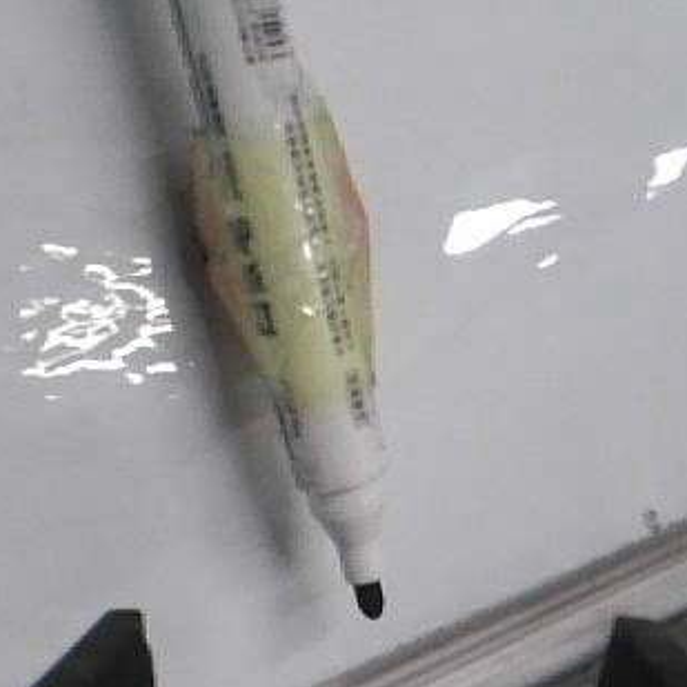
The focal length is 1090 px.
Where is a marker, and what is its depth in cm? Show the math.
Pixel: (281, 218)
Endpoints: (208, 265), (365, 231)
Size in the image = sqrt((365 - 208)**2 + (265 - 231)**2) = 161 px
Physical size ~ 2.6 cm
Depth = focal length * physical size / size in the image = 1090 * 2.6 / 161 = 17.6 cm
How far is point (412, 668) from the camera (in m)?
0.213
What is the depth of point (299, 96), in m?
0.162
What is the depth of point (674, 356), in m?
0.243
